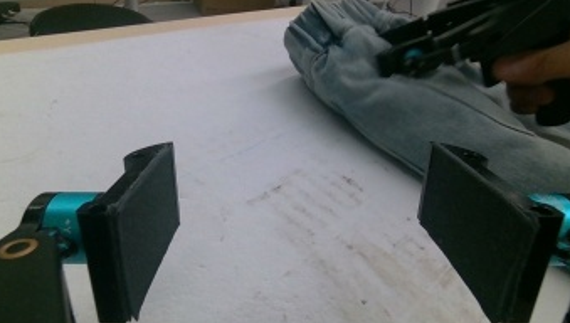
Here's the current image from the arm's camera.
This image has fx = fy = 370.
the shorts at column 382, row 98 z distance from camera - 255 mm.
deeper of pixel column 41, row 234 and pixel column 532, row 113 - Pixel column 532, row 113.
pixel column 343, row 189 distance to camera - 231 mm.
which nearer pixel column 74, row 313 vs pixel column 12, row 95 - Pixel column 74, row 313.
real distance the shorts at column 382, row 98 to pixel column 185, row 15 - 2379 mm.
